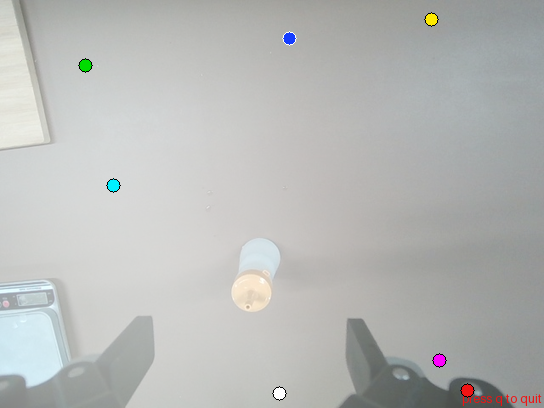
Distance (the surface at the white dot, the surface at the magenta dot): 31 cm.
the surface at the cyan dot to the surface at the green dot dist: 20 cm.
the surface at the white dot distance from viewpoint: 63 cm.
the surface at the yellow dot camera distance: 52 cm.
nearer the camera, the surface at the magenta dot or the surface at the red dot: The surface at the red dot.
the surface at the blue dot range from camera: 53 cm.
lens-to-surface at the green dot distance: 54 cm.
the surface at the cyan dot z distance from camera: 57 cm.
